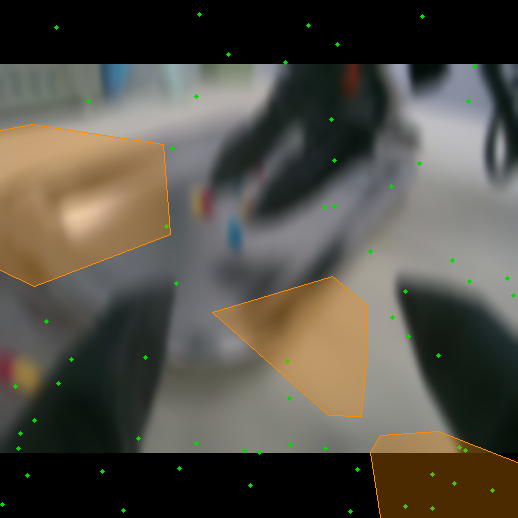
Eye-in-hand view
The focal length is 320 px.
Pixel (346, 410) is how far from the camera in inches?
5.2 inches
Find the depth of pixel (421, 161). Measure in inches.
14.6 inches
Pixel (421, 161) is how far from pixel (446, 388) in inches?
14.1 inches
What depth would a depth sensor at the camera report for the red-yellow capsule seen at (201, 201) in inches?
9.9 inches
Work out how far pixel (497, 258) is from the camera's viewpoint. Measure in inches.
9.0 inches
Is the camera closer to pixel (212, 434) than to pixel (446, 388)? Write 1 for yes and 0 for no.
0
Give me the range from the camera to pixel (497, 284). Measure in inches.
8.0 inches
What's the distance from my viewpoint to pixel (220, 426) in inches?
4.8 inches
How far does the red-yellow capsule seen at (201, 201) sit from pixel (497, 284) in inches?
8.4 inches
